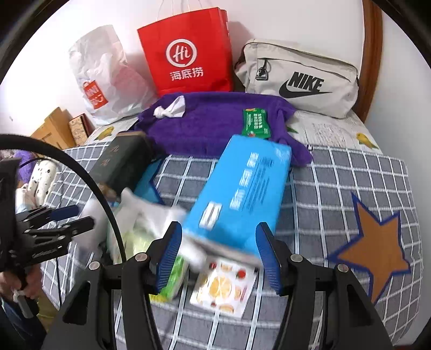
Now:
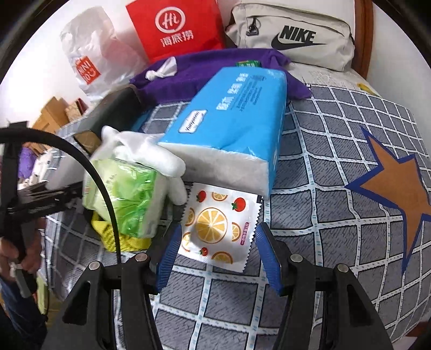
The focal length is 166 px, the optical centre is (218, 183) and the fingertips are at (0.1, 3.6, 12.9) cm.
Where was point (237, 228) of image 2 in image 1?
[238, 290]
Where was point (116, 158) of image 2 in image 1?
[139, 230]
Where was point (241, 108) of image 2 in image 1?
[250, 210]
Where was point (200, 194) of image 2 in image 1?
[212, 264]
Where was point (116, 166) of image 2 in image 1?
[141, 241]
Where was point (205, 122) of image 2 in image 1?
[220, 219]
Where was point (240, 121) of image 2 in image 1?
[249, 223]
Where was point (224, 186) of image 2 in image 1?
[230, 259]
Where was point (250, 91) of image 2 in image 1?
[259, 184]
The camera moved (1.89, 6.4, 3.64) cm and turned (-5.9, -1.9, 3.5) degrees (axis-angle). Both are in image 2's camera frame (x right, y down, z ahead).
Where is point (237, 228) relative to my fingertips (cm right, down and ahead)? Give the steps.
Same point in image 1: (238, 290)
Lens distortion: too large to triangulate
Estimated depth: about 12.9 cm
Right of the camera: about 1.5 cm
Down from the camera: about 3.7 cm
Offset = (right, down, depth) - fingertips = (1.5, 3.7, 12.9) - (0.1, 3.6, 12.9) = (1.4, 0.1, 0.0) cm
Between the fingers? yes
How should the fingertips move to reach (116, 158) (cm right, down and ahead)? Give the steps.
Same point in image 1: (139, 230)
Lens distortion: too large to triangulate
Estimated depth: about 12.4 cm
Right of the camera: about -9.0 cm
Down from the camera: about -2.1 cm
Offset = (right, down, depth) - fingertips = (-9.0, -2.1, 12.4) - (0.1, 3.6, 12.9) = (-9.1, -5.7, -0.5) cm
Between the fingers? no
